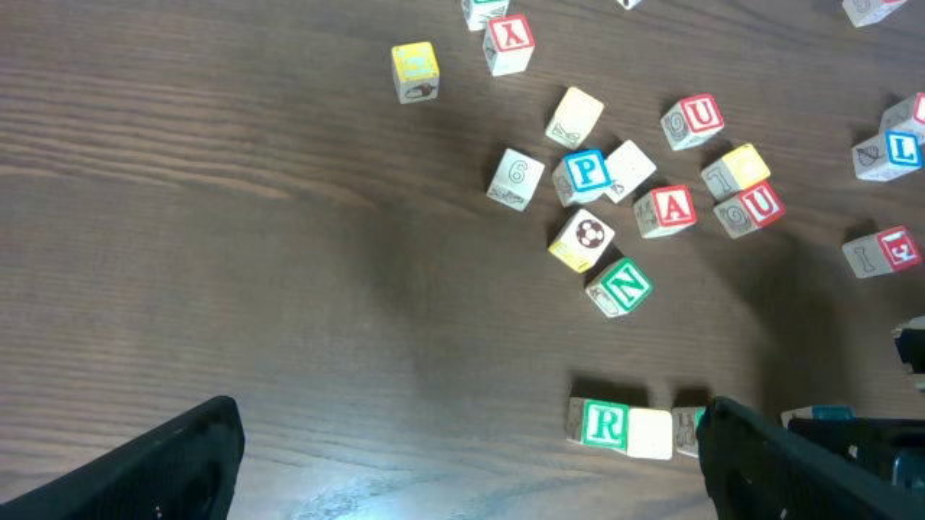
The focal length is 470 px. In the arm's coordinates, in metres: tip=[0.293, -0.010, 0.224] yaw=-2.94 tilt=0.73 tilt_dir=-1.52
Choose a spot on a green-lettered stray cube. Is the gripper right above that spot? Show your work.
Green-lettered stray cube: at (617, 289)
Going straight down, the gripper lands at: (416, 398)
Offset right in the picture ≈ 0.133 m
Offset up in the picture ≈ 0.073 m
Picture right, in the arm's axes = (cos(yaw), sin(yaw)) = (cos(-2.94), sin(-2.94)) = (-0.980, -0.200)
Picture up, in the arm's axes = (-sin(yaw), cos(yaw)) = (0.200, -0.980)
Move = offset right · picture right + offset up · picture up = 0.133 · (-0.980, -0.200) + 0.073 · (0.200, -0.980) = (-0.116, -0.098) m
Target = tip + move = (0.293, -0.010) + (-0.116, -0.098) = (0.177, -0.108) m
Length of the move = √((-0.116)² + (-0.098)²) = 0.152 m
Lined up (within 0.02 m)? 0.152 ≥ 0.02, so no
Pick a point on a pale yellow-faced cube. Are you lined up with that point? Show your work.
Pale yellow-faced cube: at (415, 70)
Going straight down, the gripper lands at: (416, 398)
Offset right in the picture ≈ -0.010 m
Offset up in the picture ≈ 0.229 m
Picture right, in the arm's axes = (cos(yaw), sin(yaw)) = (cos(-2.94), sin(-2.94)) = (-0.980, -0.200)
Picture up, in the arm's axes = (-sin(yaw), cos(yaw)) = (0.200, -0.980)
Move = offset right · picture right + offset up · picture up = -0.010 · (-0.980, -0.200) + 0.229 · (0.200, -0.980) = (0.056, -0.222) m
Target = tip + move = (0.293, -0.010) + (0.056, -0.222) = (0.349, -0.232) m
Length of the move = √(0.056² + (-0.222)²) = 0.229 m
Lined up (within 0.02 m)? 0.229 ≥ 0.02, so no
